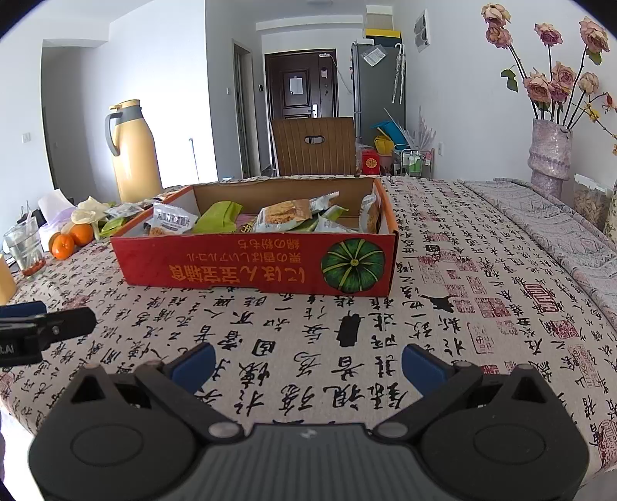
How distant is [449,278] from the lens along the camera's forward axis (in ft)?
0.995

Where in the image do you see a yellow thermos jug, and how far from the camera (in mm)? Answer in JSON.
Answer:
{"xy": [133, 150], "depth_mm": 623}

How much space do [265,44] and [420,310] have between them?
515.1 cm

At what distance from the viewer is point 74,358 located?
209 millimetres

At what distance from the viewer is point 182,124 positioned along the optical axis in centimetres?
244.0

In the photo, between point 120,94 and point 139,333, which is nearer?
point 139,333

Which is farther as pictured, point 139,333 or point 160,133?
point 160,133

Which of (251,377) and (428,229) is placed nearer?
(251,377)

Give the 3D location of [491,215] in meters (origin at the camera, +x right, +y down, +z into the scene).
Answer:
(0.367, -0.128, 0.485)

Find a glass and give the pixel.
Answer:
[27, 247]

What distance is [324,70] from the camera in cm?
376.5

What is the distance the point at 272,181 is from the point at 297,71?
467.1 cm

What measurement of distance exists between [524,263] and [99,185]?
409.2cm

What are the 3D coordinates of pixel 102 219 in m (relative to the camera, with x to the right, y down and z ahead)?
(-0.456, -0.130, 0.504)

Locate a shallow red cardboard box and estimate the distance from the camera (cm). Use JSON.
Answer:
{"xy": [247, 266], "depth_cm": 27.9}

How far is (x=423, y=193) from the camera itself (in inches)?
23.89

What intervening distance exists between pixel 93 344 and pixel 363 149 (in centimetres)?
212.2

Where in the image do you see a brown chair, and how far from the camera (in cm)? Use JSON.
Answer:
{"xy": [314, 145], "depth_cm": 122.3}

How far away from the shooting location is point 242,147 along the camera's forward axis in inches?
134.48

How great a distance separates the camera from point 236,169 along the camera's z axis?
10.737ft

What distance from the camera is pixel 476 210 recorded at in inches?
19.76
